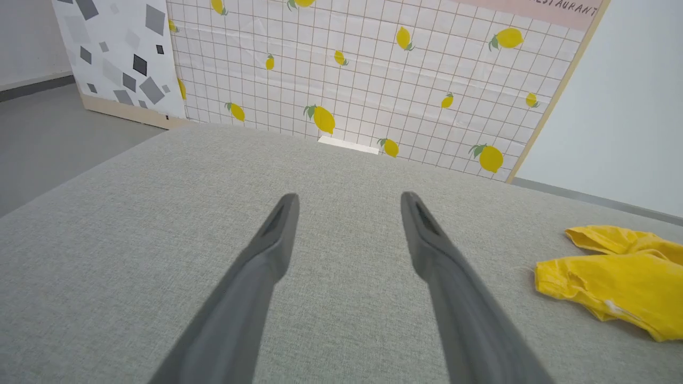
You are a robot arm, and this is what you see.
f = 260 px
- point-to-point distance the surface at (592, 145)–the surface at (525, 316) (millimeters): 1121
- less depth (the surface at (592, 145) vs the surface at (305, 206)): surface at (305, 206)
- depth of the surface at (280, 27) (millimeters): 816
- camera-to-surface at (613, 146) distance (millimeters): 939
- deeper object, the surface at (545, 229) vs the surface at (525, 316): surface at (545, 229)
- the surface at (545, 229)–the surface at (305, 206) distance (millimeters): 297
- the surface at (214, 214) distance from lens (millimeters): 270
